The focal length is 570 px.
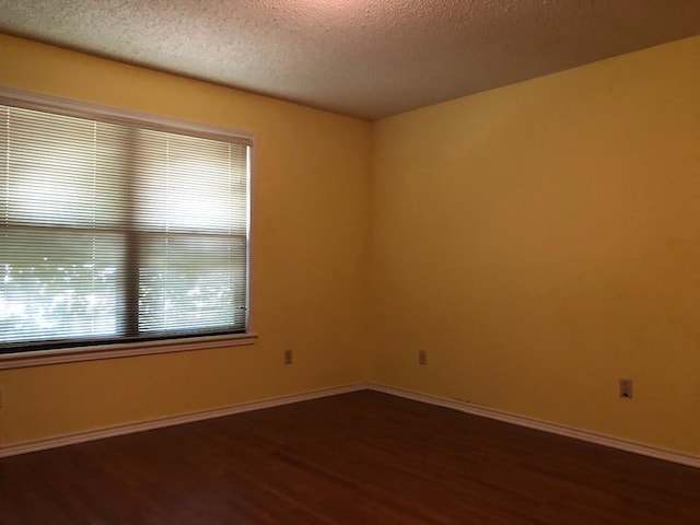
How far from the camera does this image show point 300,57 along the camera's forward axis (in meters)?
3.60

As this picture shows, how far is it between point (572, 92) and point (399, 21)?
1.40 m

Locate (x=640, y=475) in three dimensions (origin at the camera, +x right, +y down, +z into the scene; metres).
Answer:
(1.54, 1.13, 3.04)

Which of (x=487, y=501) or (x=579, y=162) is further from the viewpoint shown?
(x=579, y=162)

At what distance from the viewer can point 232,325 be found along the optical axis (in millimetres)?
4301

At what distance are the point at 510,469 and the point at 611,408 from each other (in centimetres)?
90

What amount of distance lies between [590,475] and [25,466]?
303 cm

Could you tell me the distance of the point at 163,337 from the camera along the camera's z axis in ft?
12.9

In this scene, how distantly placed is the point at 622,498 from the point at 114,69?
3803mm

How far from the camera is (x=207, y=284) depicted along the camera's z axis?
4.16 meters

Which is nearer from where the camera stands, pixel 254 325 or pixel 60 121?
pixel 60 121

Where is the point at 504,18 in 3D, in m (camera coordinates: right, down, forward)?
(0.81, -1.29, 3.02)

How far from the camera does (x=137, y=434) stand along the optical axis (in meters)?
3.69

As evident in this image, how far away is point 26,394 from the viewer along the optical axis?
3.34 m

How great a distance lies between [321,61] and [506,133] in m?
1.45

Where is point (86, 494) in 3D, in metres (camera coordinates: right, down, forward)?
(-1.25, 1.11, 2.73)

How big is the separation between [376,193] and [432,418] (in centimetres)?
204

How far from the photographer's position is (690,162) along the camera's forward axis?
10.6 ft

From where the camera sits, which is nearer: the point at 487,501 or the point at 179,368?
the point at 487,501

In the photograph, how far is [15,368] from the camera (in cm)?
330

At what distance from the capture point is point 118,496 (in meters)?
2.72

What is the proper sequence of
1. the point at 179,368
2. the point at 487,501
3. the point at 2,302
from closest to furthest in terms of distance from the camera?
1. the point at 487,501
2. the point at 2,302
3. the point at 179,368

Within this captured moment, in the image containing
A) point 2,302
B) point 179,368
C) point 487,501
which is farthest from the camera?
point 179,368
